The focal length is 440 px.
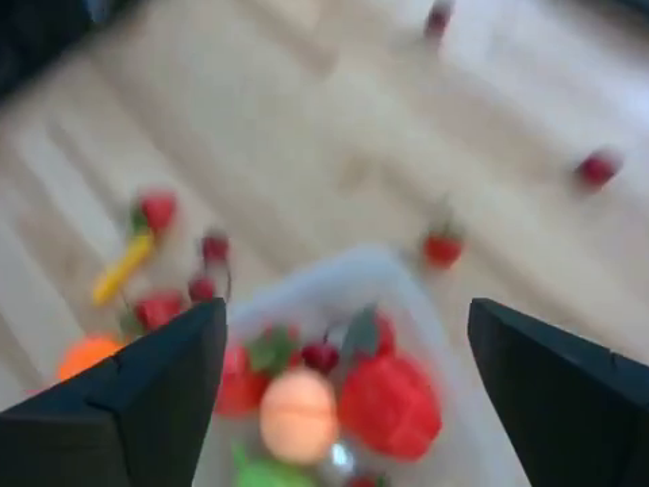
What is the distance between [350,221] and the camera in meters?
0.338

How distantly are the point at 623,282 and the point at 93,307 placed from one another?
38.7 cm

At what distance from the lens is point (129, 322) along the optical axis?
1.057ft

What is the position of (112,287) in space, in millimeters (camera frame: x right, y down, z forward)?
(-163, 34, 337)

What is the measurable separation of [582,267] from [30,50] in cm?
50.3

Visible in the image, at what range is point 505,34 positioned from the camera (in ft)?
1.228

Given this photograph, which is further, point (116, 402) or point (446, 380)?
point (446, 380)

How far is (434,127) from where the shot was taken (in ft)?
1.163

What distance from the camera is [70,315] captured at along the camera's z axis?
13.33 inches

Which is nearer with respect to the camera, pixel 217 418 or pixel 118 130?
pixel 217 418

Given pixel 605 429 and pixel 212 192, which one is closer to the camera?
pixel 605 429

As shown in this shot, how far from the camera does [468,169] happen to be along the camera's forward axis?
13.40 inches

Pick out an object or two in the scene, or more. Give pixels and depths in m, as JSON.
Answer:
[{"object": "strawberry", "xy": [441, 246], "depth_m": 0.308}]

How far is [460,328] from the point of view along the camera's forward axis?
1.002ft

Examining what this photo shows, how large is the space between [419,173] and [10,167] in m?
0.360

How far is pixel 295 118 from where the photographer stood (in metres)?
0.371

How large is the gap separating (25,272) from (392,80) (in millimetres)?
344

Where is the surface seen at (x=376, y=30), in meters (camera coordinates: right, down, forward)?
(0.046, -0.189, 0.390)
